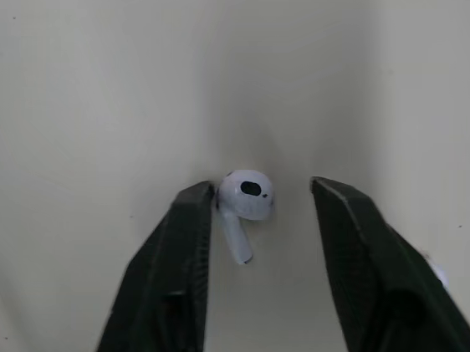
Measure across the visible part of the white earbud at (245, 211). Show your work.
True size ≈ 3.0 cm
Edges: (245, 170), (245, 262)
Size in the image = 262 - 170 = 92 px
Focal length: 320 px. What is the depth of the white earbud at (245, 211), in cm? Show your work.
Depth = focal length · true size / size in the image = 320 · 3.0 / 92 = 10.4 cm
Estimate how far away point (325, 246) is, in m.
0.09
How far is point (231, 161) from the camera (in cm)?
10.0
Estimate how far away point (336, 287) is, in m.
0.08
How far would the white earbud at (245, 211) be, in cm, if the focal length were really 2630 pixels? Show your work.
Depth = focal length · true size / size in the image = 2630 · 3.0 / 92 = 85.8 cm
